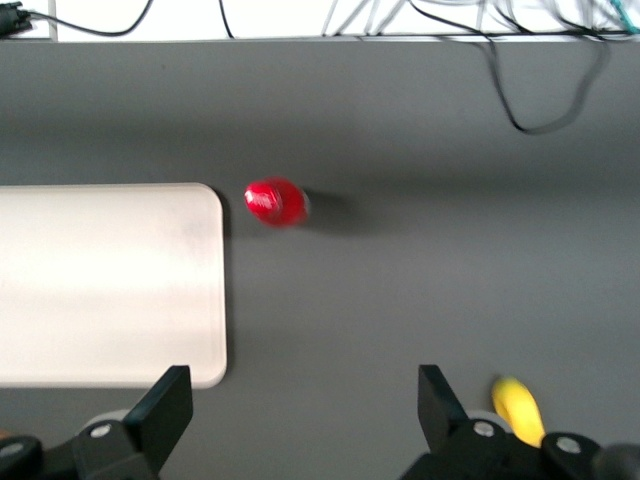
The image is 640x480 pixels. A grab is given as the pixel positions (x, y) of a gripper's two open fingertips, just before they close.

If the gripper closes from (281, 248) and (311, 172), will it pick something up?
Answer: No

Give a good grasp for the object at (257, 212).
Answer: [[260, 241], [285, 164]]

